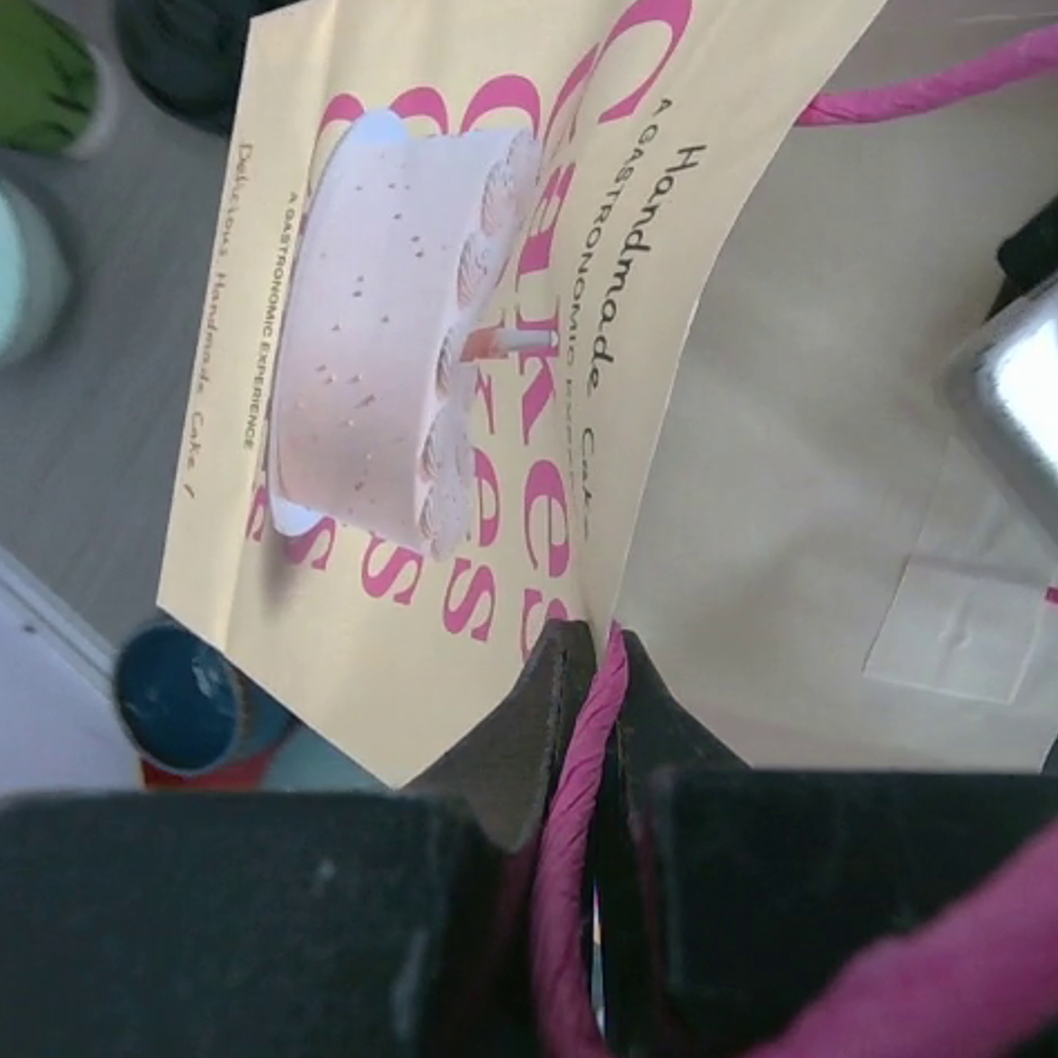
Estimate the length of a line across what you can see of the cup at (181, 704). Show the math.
True span ≈ 7.9 cm
Endpoints: (121, 653), (245, 758)
Apparent span = √((245 - 121)² + (758 - 653)²) = 162 px
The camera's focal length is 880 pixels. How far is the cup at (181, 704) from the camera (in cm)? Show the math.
Depth = focal length × true span / apparent span = 880 × 7.9 / 162 = 42.9 cm
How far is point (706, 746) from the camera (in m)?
0.09
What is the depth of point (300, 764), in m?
0.46
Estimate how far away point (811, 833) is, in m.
0.03
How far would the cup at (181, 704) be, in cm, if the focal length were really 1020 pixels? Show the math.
Depth = focal length × true span / apparent span = 1020 × 7.9 / 162 = 49.7 cm
